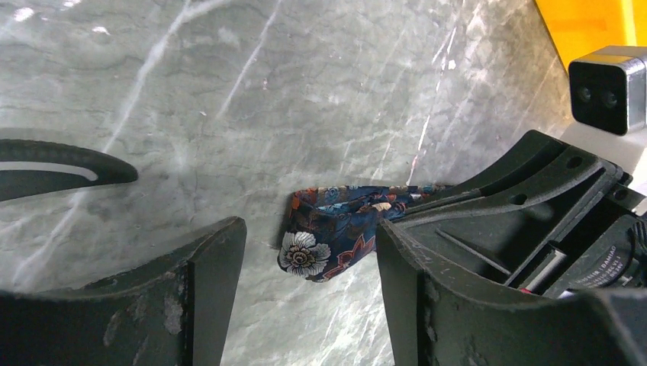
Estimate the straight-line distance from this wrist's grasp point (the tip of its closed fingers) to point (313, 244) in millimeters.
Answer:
11

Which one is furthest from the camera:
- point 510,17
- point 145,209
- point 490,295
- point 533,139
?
point 510,17

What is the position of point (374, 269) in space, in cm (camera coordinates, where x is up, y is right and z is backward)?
(-6.0, 3.7, -23.5)

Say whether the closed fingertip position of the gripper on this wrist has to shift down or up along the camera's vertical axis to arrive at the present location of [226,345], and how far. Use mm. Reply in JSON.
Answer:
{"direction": "down", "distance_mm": 66}

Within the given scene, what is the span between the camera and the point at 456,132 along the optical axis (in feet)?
0.818

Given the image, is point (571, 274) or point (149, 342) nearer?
point (149, 342)

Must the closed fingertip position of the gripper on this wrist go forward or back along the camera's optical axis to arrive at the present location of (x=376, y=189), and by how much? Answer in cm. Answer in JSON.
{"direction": "forward", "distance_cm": 5.1}

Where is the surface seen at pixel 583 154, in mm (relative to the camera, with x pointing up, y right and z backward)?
(16, 137, -170)

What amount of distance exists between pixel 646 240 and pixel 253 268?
0.221 m

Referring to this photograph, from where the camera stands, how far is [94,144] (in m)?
0.108

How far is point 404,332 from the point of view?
0.097 metres

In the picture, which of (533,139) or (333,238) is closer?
(333,238)

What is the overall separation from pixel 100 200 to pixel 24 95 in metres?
0.038

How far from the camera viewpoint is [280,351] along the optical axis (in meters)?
0.198

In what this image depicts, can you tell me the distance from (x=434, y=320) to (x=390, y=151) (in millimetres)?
145

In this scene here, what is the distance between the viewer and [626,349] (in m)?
0.031

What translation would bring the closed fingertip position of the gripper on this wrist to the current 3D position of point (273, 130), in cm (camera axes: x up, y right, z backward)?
(4.2, -1.6, -0.1)

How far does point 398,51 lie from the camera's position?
0.186m

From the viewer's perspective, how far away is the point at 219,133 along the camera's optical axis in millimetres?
134

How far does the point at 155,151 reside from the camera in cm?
12.1

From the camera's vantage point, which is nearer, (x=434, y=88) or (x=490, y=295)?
(x=490, y=295)

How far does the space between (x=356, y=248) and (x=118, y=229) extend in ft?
0.340

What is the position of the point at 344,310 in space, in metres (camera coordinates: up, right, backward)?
(-0.087, 0.015, -0.226)

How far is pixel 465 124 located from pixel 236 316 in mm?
211

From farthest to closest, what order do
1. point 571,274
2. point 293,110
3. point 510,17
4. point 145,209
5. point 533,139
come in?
point 510,17
point 533,139
point 571,274
point 293,110
point 145,209

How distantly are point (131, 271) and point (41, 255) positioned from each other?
0.049 m

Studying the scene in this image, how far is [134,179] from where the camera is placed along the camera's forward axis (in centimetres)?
11.3
